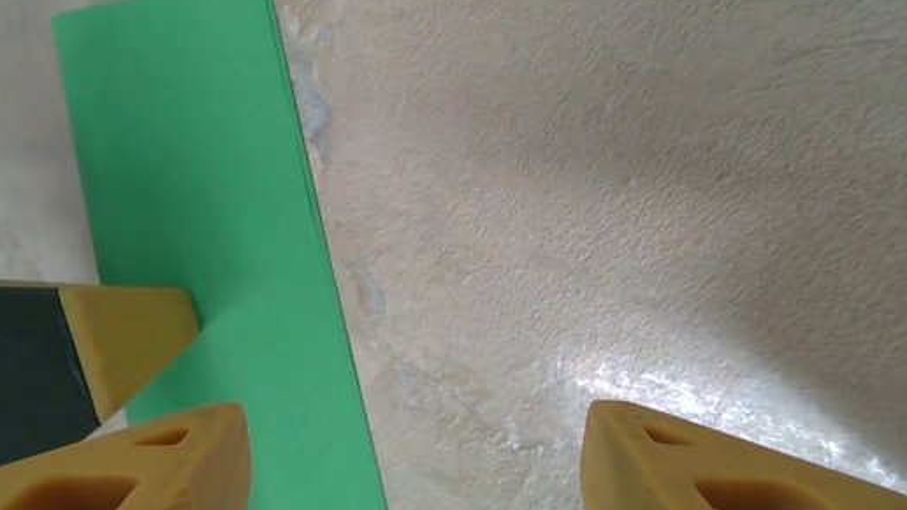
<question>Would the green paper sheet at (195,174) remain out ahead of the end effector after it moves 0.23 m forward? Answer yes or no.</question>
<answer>no</answer>
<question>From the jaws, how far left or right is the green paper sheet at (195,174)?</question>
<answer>left: 0.065 m</answer>
